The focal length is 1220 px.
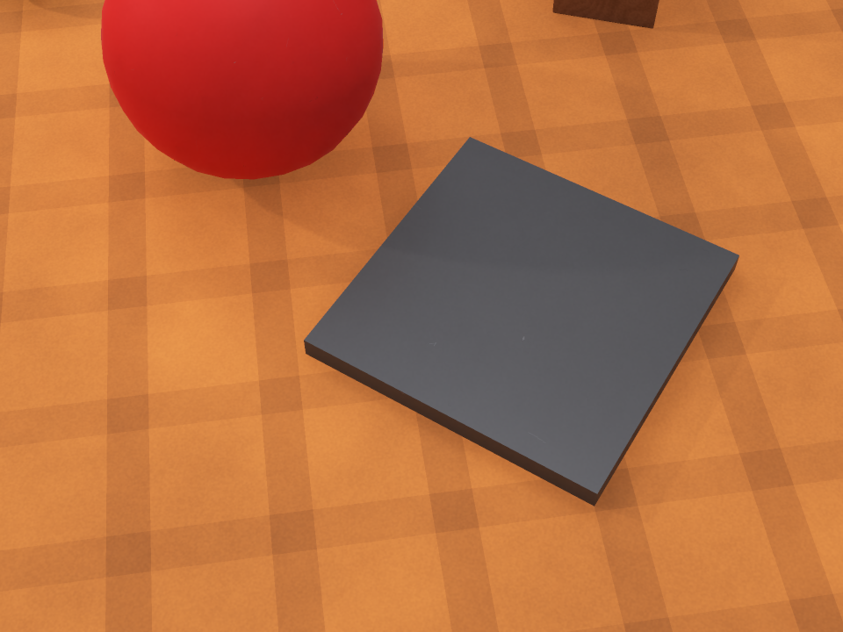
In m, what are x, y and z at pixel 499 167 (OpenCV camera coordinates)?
(0.022, -0.042, 0.342)

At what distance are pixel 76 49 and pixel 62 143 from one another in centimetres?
4.0

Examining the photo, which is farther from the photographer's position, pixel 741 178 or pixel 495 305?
pixel 741 178

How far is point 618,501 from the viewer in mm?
288

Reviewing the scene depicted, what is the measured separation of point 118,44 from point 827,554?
21.1 centimetres

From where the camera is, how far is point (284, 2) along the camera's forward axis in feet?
0.975

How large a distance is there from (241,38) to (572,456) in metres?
0.128

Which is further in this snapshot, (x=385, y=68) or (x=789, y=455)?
(x=385, y=68)

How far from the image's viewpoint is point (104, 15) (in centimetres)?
31.5

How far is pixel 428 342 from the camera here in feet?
1.008

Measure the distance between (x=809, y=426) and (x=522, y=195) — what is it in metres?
0.097

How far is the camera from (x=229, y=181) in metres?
0.348

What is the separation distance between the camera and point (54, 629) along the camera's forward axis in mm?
271

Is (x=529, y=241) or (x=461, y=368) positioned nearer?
(x=461, y=368)

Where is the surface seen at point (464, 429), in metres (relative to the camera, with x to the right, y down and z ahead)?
(0.010, 0.027, 0.295)

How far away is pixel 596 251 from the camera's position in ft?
1.064

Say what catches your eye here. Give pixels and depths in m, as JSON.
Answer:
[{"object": "tile", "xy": [526, 315], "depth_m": 0.312}]

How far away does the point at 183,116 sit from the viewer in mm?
305
